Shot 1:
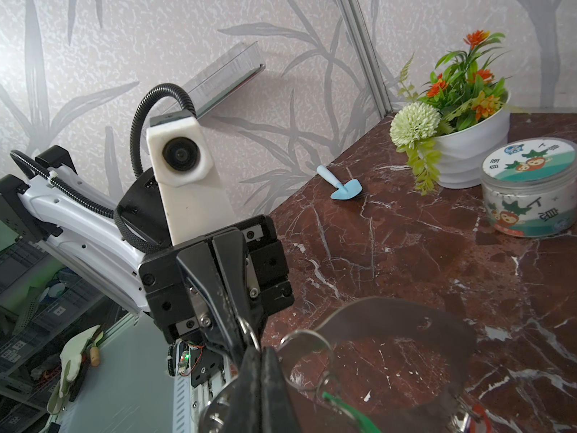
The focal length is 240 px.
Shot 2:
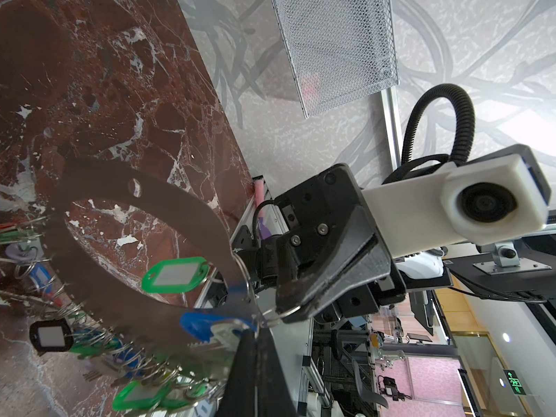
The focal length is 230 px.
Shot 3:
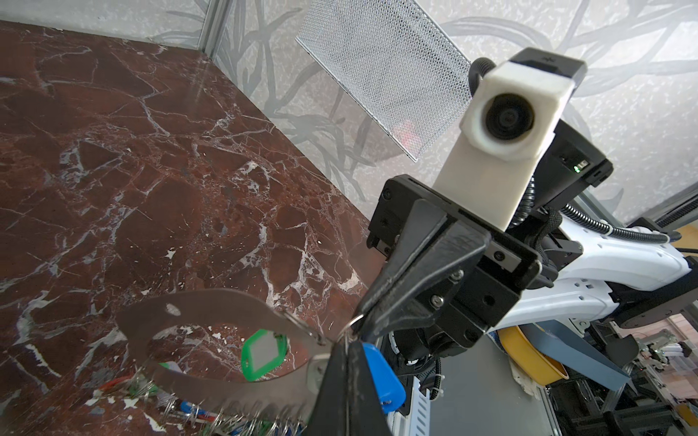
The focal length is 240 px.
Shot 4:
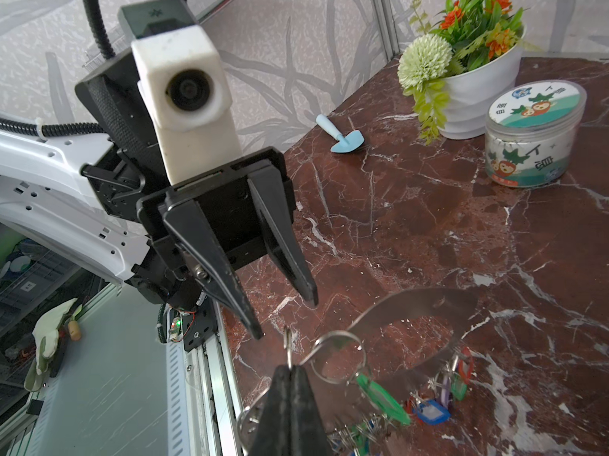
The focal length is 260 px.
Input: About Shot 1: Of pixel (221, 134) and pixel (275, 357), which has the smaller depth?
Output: pixel (275, 357)
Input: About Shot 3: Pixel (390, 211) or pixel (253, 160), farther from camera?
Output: pixel (253, 160)
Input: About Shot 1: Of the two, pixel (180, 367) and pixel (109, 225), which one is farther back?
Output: pixel (180, 367)
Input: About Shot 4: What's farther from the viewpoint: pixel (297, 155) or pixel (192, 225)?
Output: pixel (297, 155)
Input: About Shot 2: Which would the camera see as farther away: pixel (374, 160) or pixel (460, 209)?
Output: pixel (374, 160)
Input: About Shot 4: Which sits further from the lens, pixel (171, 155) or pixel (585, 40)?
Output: pixel (585, 40)
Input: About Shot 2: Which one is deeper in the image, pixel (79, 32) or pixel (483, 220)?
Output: pixel (79, 32)
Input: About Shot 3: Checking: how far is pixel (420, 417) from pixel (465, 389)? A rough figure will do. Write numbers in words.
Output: six inches
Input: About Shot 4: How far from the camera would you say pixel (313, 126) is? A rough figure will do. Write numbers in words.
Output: thirty-one inches
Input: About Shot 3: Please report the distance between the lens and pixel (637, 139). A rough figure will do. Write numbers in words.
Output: nineteen inches
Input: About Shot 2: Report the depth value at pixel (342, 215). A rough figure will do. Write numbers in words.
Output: six inches
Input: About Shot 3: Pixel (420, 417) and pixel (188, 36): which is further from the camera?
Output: pixel (188, 36)
